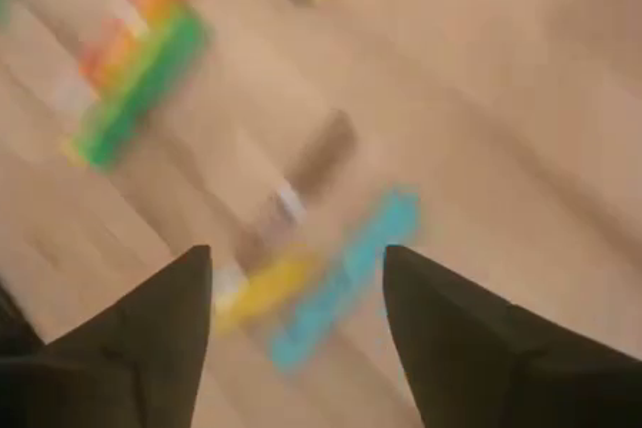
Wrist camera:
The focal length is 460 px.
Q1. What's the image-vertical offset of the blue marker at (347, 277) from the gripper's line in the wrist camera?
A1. down 0.083 metres

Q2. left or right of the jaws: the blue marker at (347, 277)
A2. right

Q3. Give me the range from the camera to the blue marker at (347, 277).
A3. 0.260 metres

